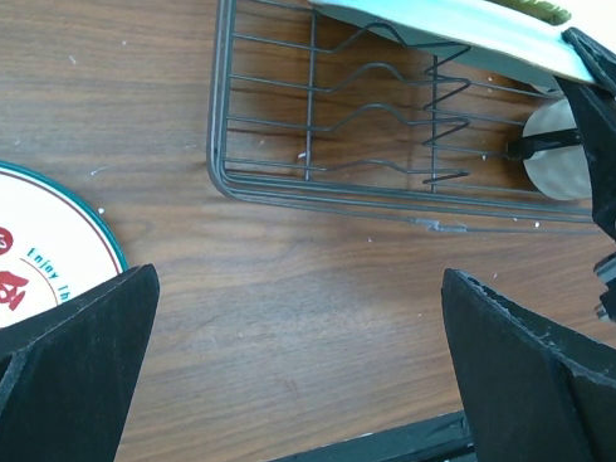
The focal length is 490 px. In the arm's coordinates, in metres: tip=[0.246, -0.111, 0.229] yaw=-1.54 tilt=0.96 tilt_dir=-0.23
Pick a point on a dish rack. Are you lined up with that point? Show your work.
Dish rack: pixel (216, 77)
Spot straight below the gripper: (206, 250)
Offset right in the image ≈ 0.005 m
Offset up in the image ≈ 0.126 m
Image right, in the arm's axes = (cos(yaw), sin(yaw)) = (cos(-1.54), sin(-1.54)) = (0.031, -1.000)
Image up, in the arm's axes = (-sin(yaw), cos(yaw)) = (1.000, 0.031)
Move = offset right × image right + offset up × image up = 0.005 × (0.031, -1.000) + 0.126 × (1.000, 0.031) = (0.126, -0.001) m
New position = tip + move = (0.246, -0.111) + (0.126, -0.001) = (0.372, -0.112) m
Distance to move = √(0.126² + (-0.001)²) = 0.126 m
Lined up (within 0.02 m)? 0.126 ≥ 0.02, so no
